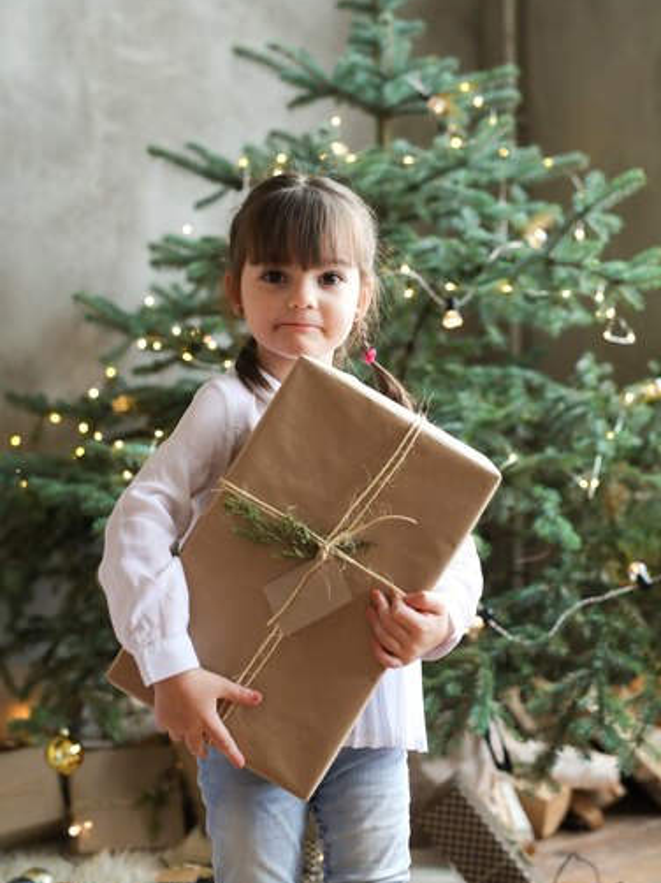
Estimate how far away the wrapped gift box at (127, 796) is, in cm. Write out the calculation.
Endpoints: (71, 796), (182, 796)
Real size ≈ 23.8 cm
Apparent size = 182 − 71 = 111 px
Focal length ≈ 1180 px
Distance = focal length × real size ÷ apparent size = 1180 × 23.8 ÷ 111 = 253.0 cm
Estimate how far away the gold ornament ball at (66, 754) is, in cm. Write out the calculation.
Endpoints: (49, 741), (78, 767)
Real size ≈ 7.7 cm
Apparent size = √((78 − 49)² + (767 − 741)²) = 39 px
Distance = focal length × real size ÷ apparent size = 1180 × 7.7 ÷ 39 = 233.0 cm
